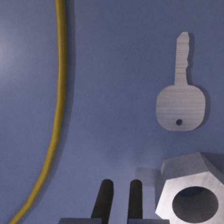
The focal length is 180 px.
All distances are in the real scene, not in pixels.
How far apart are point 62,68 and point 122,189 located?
0.281 feet

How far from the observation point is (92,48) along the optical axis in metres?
0.101

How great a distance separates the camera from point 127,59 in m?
0.098

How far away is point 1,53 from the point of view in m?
0.113

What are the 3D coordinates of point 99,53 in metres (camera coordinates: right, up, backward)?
(-0.006, 0.032, -0.101)

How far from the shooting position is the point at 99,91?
0.107 metres

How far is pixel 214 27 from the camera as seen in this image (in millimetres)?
84

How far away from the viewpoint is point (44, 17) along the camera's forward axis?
102mm

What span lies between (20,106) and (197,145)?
0.111 m

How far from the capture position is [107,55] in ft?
0.328

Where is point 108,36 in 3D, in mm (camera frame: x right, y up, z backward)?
(-1, 40, -97)

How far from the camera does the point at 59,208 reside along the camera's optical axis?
0.454ft
